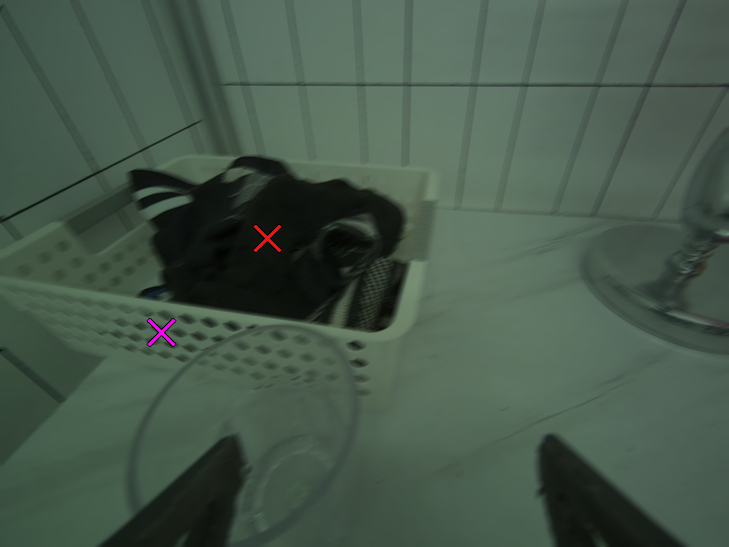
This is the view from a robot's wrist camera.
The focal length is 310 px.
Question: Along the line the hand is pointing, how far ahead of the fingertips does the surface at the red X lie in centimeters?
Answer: 15.5 cm

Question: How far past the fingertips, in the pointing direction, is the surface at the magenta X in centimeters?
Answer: 10.2 cm

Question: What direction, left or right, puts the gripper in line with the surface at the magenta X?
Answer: left

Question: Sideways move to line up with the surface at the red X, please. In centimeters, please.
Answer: 8.3 cm to the left

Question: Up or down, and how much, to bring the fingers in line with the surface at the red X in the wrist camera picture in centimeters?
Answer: 0.7 cm up

